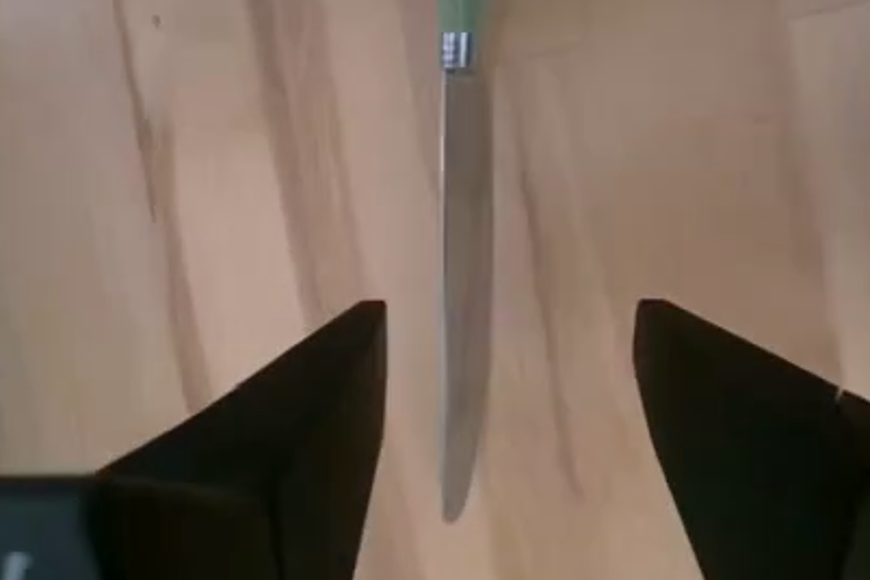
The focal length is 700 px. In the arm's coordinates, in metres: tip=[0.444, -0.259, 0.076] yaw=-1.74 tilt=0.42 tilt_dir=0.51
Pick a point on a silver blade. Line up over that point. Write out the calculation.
Silver blade: at (462, 260)
Going straight down, the gripper lands at: (565, 287)
Gap right in the image ≈ -0.027 m
Gap up in the image ≈ 0.006 m
Image right, in the arm's axes = (cos(yaw), sin(yaw)) = (cos(-1.74), sin(-1.74)) = (-0.168, -0.986)
Image up, in the arm's axes = (-sin(yaw), cos(yaw)) = (0.986, -0.168)
Move = gap right * image right + gap up * image up = -0.027 * (-0.168, -0.986) + 0.006 * (0.986, -0.168) = (0.010, 0.026) m
Goal = tip + move = (0.444, -0.259) + (0.010, 0.026) = (0.454, -0.233) m
Distance to move = sqrt(0.010^2 + 0.026^2) = 0.028 m
Lined up before moving (within 0.02 m)? 0.028 >= 0.02, so no
